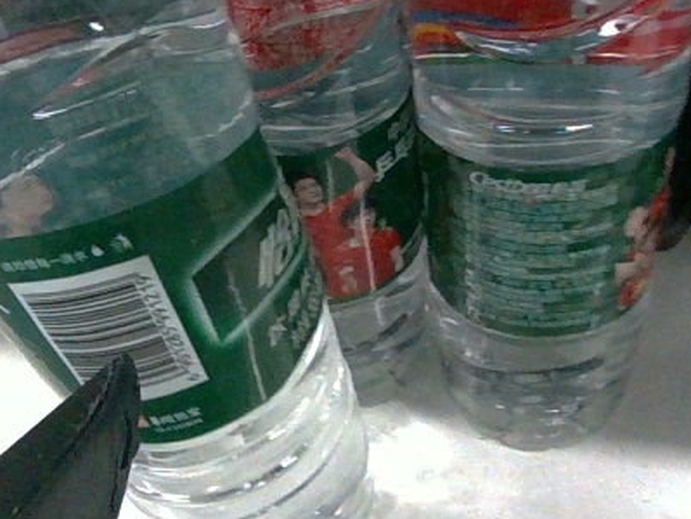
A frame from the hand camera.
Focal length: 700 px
- Estimate depth: the spot at pixel (629, 87). In m, please. Roughly is fine. Number only.
= 0.14
- I need the actual distance from the spot at pixel (475, 73) to the spot at pixel (629, 87), not the on-screen one. In m, please. Roughly is fine. Number only.
= 0.03
- Give me the depth of the spot at pixel (262, 73). In m, please. Roughly is fine. Number only.
= 0.16
